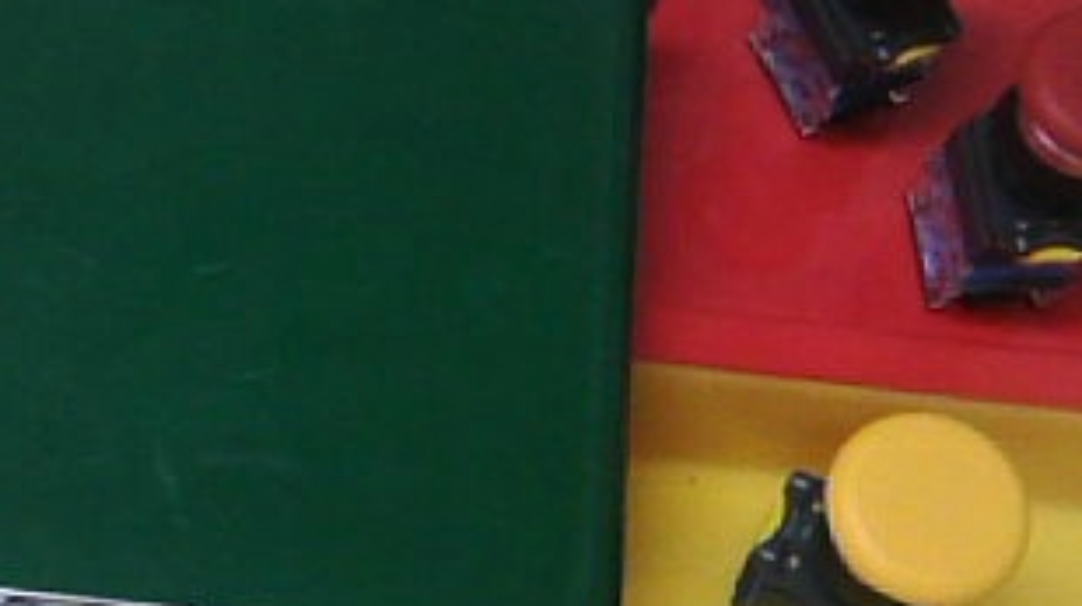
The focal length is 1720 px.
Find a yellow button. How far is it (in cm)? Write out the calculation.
Location: (922, 499)
Edges: (828, 511), (1027, 511)
Apparent size = 1027 − 828 = 199 px
True size ≈ 3.7 cm
Depth = focal length × true size ÷ apparent size = 1720 × 3.7 ÷ 199 = 32.0 cm
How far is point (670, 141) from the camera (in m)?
0.426
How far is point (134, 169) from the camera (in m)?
0.334
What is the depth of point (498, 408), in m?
0.325
